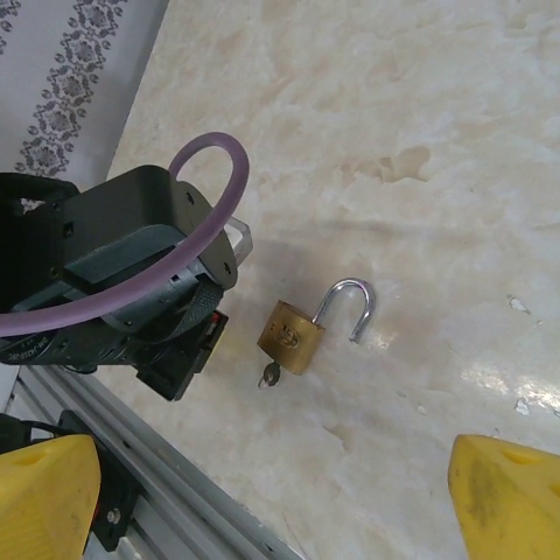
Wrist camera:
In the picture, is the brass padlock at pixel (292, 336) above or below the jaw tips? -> above
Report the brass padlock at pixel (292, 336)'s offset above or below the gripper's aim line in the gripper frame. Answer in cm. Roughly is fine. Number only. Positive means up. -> -11
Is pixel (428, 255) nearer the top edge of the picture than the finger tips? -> yes
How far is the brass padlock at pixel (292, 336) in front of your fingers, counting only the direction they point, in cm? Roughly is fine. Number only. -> 22
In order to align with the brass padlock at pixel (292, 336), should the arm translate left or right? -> right
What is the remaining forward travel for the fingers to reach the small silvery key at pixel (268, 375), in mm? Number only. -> 220
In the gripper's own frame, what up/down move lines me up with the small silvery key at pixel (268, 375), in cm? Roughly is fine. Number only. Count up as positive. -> -14
